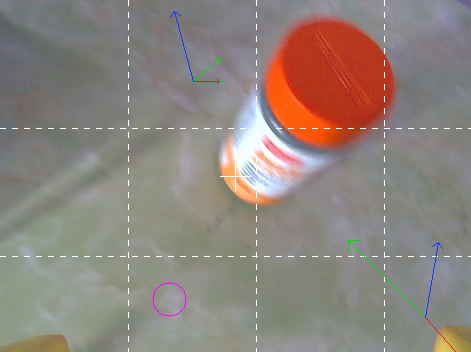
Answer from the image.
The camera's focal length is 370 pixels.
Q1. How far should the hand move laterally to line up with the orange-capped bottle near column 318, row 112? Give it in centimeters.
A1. 2.6 centimetres to the right

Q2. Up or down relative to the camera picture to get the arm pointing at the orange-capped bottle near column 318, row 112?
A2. up

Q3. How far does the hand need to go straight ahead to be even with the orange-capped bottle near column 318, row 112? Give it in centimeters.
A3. about 7.2 centimetres

